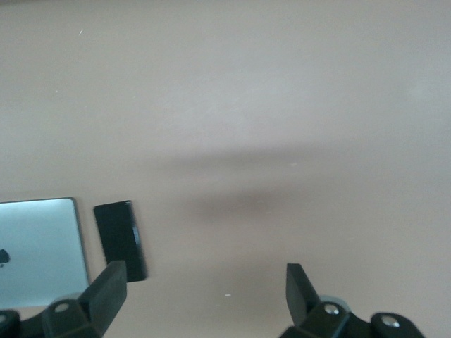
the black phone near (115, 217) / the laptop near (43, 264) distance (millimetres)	177
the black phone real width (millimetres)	74
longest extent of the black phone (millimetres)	159
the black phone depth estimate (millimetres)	511
